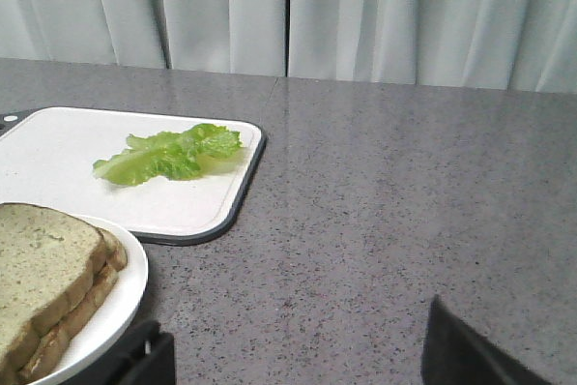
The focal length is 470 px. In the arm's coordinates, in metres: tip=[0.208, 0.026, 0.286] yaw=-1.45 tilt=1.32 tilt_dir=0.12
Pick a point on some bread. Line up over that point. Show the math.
Bread: pixel (45, 260)
Spot straight below the gripper: below the image
Gap right in the image ≈ -0.180 m
Gap up in the image ≈ 0.189 m
Image right, in the arm's axes = (cos(yaw), sin(yaw)) = (cos(-1.45), sin(-1.45)) = (0.121, -0.993)
Image up, in the arm's axes = (-sin(yaw), cos(yaw)) = (0.993, 0.121)
Move = gap right * image right + gap up * image up = -0.180 * (0.121, -0.993) + 0.189 * (0.993, 0.121) = (0.166, 0.202) m
New position = tip + move = (0.208, 0.026) + (0.166, 0.202) = (0.374, 0.228) m
Length of the move = sqrt(0.166^2 + 0.202^2) = 0.261 m
Lined up already (within 0.02 m)? 0.261 >= 0.02, so no
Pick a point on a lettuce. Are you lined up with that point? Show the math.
Lettuce: pixel (172, 155)
Spot straight below the gripper: below the image
Gap right in the image ≈ -0.129 m
Gap up in the image ≈ 0.379 m
Image right, in the arm's axes = (cos(yaw), sin(yaw)) = (cos(-1.45), sin(-1.45)) = (0.121, -0.993)
Image up, in the arm's axes = (-sin(yaw), cos(yaw)) = (0.993, 0.121)
Move = gap right * image right + gap up * image up = -0.129 * (0.121, -0.993) + 0.379 * (0.993, 0.121) = (0.361, 0.174) m
New position = tip + move = (0.208, 0.026) + (0.361, 0.174) = (0.569, 0.200) m
Length of the move = sqrt(0.361^2 + 0.174^2) = 0.401 m
Lined up (within 0.02 m)? 0.401 >= 0.02, so no
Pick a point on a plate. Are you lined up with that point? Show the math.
Plate: pixel (106, 326)
Spot straight below the gripper: below the image
Gap right in the image ≈ -0.132 m
Gap up in the image ≈ 0.153 m
Image right, in the arm's axes = (cos(yaw), sin(yaw)) = (cos(-1.45), sin(-1.45)) = (0.121, -0.993)
Image up, in the arm's axes = (-sin(yaw), cos(yaw)) = (0.993, 0.121)
Move = gap right * image right + gap up * image up = -0.132 * (0.121, -0.993) + 0.153 * (0.993, 0.121) = (0.136, 0.150) m
New position = tip + move = (0.208, 0.026) + (0.136, 0.150) = (0.344, 0.176) m
Length of the move = sqrt(0.136^2 + 0.150^2) = 0.202 m
Lined up (within 0.02 m)? 0.202 >= 0.02, so no
